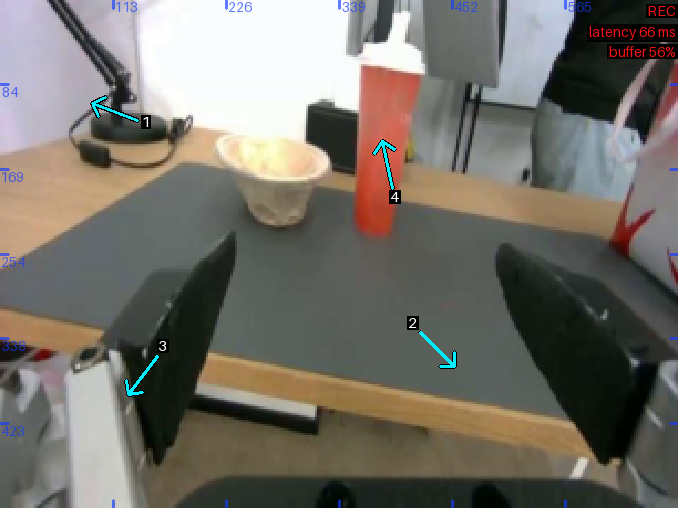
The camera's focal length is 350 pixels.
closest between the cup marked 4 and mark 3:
mark 3
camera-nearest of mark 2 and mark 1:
mark 2
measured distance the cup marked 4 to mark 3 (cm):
40.0
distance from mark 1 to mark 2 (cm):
103.2
